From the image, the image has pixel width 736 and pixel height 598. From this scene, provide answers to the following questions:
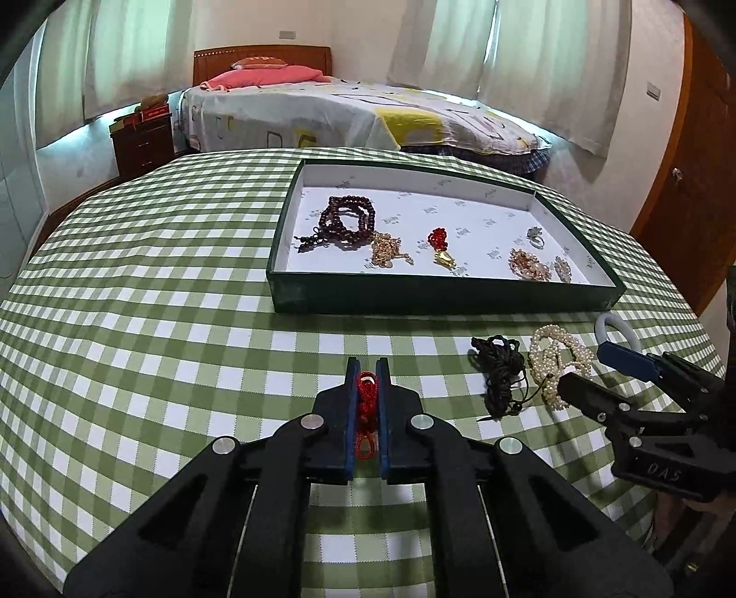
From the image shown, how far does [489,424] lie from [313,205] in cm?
25.5

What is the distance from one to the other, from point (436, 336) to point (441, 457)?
122 millimetres

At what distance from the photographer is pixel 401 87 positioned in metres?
1.75

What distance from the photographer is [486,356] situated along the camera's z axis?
6.25 inches

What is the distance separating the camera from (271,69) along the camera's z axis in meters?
1.50

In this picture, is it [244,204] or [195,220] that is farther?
[244,204]

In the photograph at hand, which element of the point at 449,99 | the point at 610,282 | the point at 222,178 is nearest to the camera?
the point at 610,282

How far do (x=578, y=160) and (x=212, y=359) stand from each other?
1.92 metres

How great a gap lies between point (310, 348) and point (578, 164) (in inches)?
73.33

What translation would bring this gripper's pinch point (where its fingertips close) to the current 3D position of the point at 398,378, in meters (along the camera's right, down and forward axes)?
(0.017, 0.012, 0.026)

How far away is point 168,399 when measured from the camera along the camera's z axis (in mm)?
123

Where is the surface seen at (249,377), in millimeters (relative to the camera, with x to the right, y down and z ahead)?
(-66, 45, 143)

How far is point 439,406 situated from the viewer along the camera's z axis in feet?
0.48

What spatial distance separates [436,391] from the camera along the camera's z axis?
5.98 inches

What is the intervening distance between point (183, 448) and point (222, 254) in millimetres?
160

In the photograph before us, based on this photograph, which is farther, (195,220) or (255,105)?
(255,105)

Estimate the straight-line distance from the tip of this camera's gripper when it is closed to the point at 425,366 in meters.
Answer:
0.05

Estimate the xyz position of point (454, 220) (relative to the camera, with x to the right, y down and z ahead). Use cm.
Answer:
(9.6, -8.6, 30.1)

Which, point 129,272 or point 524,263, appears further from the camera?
point 524,263

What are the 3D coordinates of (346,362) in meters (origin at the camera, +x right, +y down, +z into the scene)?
(-0.013, 0.037, 0.160)

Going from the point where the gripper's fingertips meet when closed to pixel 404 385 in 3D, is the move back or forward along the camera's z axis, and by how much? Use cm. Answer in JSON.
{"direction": "forward", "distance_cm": 2.3}

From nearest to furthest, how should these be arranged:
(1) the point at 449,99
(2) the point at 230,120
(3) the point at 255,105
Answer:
(3) the point at 255,105 < (2) the point at 230,120 < (1) the point at 449,99

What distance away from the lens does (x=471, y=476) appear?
5.5 cm

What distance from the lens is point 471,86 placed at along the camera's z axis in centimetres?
139.6

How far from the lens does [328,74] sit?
7.098 ft

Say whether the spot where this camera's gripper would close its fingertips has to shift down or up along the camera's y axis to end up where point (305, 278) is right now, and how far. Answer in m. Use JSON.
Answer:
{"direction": "up", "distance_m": 0.045}

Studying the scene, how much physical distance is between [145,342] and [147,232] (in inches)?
6.12
